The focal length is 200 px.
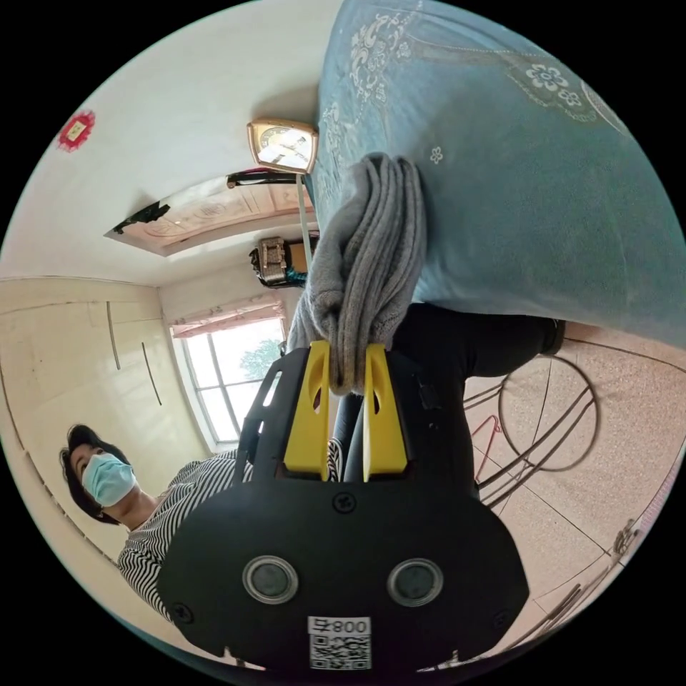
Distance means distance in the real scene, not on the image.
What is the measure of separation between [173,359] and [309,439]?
4.117 m

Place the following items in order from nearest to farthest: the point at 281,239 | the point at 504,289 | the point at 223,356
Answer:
the point at 504,289, the point at 281,239, the point at 223,356

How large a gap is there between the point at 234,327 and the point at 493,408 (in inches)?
129.34

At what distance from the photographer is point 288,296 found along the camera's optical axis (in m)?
2.922

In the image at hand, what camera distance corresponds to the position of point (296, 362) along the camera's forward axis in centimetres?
9.8

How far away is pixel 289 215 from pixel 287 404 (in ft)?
7.585

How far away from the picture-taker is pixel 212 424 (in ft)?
11.181

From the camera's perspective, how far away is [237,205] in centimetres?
134.4

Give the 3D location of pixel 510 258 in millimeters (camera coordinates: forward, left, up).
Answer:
(118, -133, 72)

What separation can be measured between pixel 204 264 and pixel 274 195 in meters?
1.809

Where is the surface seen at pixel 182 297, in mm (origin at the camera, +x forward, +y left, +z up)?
(2615, 2698, 843)

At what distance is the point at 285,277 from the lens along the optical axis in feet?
7.558

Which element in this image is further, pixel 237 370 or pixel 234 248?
pixel 237 370

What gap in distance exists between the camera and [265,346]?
10.507 ft

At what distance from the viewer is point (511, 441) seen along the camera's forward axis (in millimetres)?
581

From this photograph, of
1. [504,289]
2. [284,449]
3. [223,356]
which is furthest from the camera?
[223,356]

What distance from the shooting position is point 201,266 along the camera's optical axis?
238.7 centimetres

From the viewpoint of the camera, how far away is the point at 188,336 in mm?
2751

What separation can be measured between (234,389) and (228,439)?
123.9 cm

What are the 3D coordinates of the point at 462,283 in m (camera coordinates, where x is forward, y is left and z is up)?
(0.183, -0.123, 0.068)

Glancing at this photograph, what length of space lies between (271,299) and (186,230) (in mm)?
1578

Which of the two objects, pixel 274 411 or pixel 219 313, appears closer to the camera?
pixel 274 411

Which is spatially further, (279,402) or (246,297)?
(246,297)
